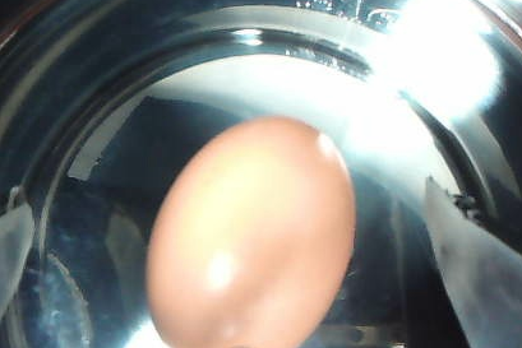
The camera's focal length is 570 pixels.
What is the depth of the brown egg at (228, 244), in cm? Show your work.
Actual size ≈ 4.5 cm
Edge pixels: (151, 244), (352, 244)
Size in the image = 352 − 151 = 201 px
Distance = focal length × actual size ÷ size in the image = 570 × 4.5 ÷ 201 = 12.8 cm
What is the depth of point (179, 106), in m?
0.182
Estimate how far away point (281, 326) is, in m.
0.115
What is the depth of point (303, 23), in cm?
15.6
